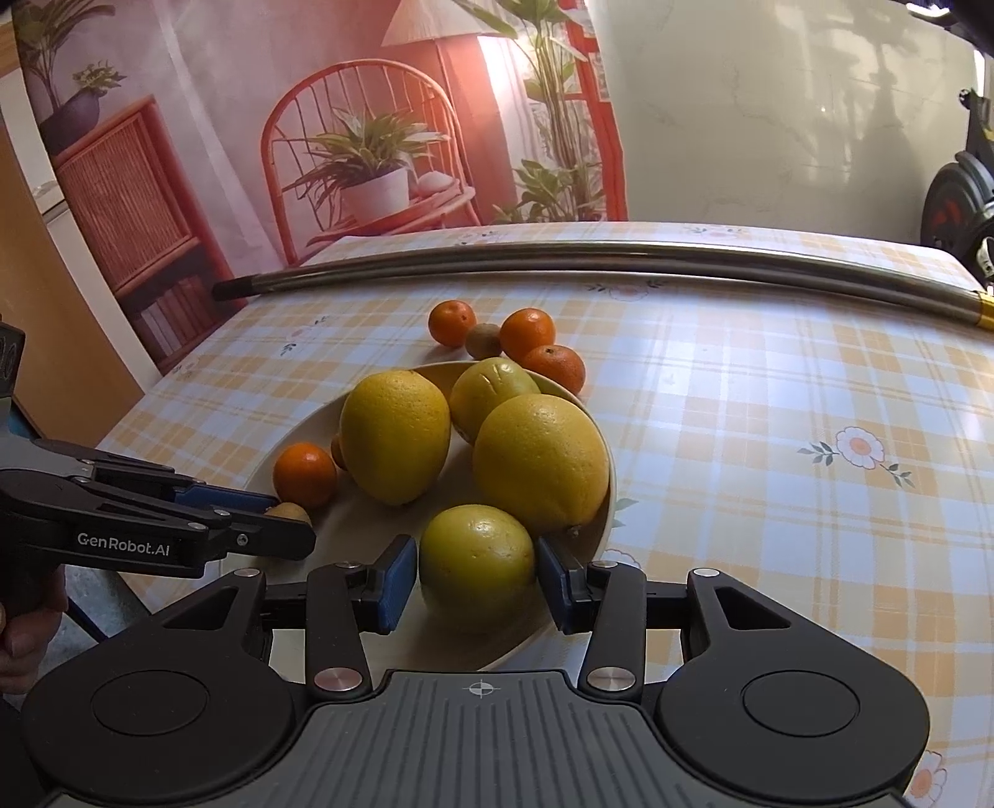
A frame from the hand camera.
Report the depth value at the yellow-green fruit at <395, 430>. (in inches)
7.9
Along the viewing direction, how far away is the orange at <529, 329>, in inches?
11.3
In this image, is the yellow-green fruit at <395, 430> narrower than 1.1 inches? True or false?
False
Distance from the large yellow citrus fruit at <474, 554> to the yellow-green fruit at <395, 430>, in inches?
3.4
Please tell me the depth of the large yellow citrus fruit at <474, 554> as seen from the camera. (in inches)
5.0
